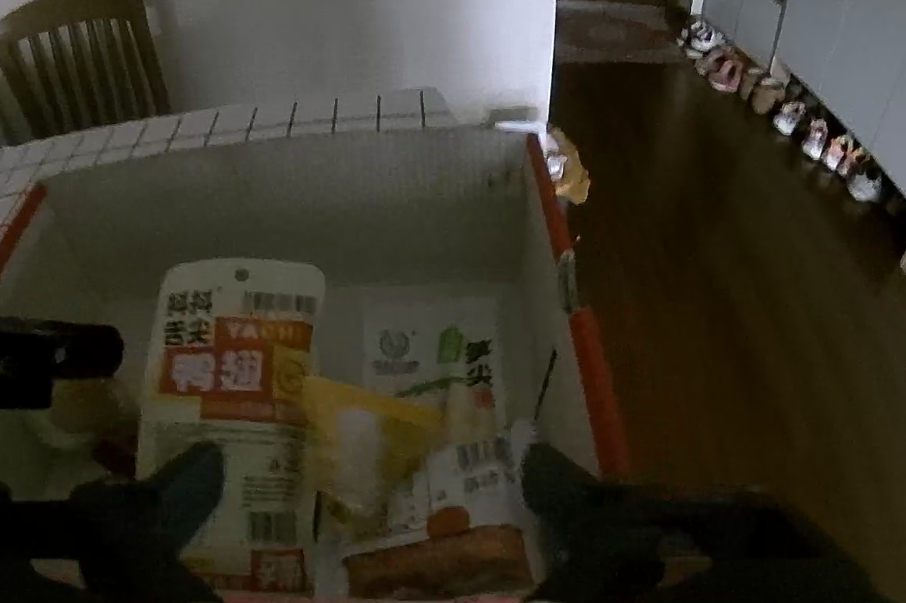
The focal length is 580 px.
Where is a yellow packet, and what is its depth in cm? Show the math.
Position in the image: (368, 441)
Endpoints: (341, 520), (376, 394)
Apparent size = √((376 − 341)² + (520 − 394)²) = 131 px
Real size ≈ 5.7 cm
Depth = focal length × real size / apparent size = 580 × 5.7 / 131 = 25.2 cm
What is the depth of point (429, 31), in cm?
106.7
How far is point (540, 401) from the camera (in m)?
0.252
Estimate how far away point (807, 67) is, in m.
1.543
